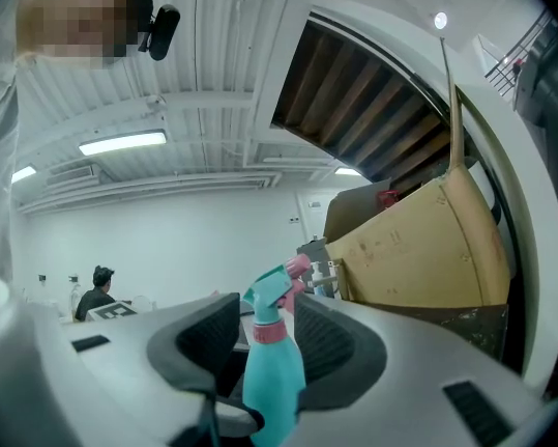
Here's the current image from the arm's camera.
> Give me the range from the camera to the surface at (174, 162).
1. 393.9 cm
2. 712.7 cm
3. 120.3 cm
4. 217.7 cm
4. 217.7 cm
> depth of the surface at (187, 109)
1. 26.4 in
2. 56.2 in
2. 56.2 in
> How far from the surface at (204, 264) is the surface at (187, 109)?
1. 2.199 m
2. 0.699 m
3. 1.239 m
1. 2.199 m
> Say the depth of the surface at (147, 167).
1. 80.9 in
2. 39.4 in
1. 80.9 in
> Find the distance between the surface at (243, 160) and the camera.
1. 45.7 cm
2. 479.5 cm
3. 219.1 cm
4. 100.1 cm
3. 219.1 cm
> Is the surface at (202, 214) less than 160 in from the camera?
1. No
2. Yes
2. Yes
